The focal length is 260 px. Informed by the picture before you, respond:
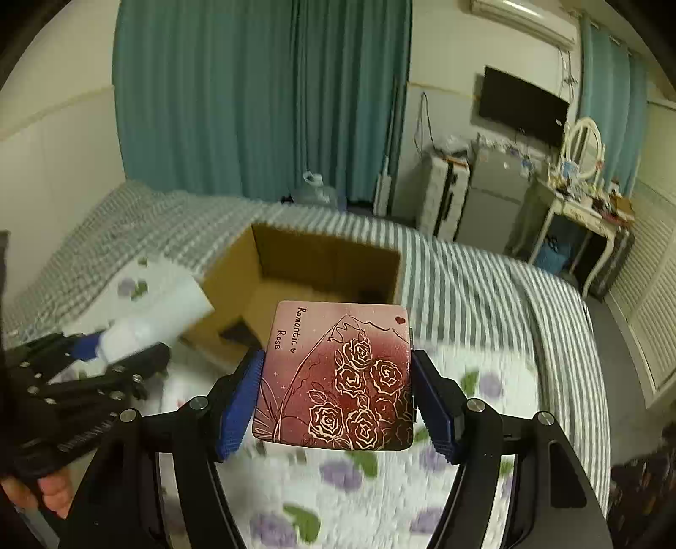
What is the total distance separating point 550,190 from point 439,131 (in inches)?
37.38

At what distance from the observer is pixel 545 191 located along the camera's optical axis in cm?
133.8

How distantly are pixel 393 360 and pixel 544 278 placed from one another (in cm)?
56.1

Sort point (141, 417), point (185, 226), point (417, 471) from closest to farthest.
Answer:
point (141, 417) < point (417, 471) < point (185, 226)

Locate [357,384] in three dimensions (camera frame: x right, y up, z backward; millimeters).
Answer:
(9, -43, -105)

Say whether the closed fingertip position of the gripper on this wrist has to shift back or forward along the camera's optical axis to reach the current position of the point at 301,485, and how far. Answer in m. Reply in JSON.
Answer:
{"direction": "forward", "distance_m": 0.088}

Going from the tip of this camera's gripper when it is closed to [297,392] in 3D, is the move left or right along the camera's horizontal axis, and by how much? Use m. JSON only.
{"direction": "left", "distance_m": 0.018}

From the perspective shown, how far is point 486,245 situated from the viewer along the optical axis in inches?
66.54

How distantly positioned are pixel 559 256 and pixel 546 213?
335 mm

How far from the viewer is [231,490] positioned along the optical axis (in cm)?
19.1

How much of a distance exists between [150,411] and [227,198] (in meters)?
0.56

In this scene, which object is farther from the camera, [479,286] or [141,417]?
[479,286]

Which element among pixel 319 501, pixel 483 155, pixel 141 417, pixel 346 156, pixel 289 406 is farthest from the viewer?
pixel 346 156

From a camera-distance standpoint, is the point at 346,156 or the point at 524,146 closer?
the point at 524,146

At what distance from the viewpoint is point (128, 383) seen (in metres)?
0.10

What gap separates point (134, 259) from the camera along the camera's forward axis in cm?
41.1

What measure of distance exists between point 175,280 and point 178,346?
5.32 inches

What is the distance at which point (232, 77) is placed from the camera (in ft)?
3.56

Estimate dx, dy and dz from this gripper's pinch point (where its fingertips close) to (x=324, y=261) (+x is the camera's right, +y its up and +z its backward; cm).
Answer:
(-2.0, 6.9, -24.6)

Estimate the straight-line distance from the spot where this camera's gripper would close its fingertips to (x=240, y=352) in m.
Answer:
0.14

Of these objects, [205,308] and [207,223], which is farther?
[207,223]

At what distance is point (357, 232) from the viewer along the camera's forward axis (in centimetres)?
52.0

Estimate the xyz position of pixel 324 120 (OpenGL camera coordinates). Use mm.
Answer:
(-113, 1387, -1911)

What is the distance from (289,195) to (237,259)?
2080mm

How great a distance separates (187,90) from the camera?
0.87 meters

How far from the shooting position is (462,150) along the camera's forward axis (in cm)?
139.6

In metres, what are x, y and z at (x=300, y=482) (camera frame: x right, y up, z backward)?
(-0.040, -0.216, -0.221)
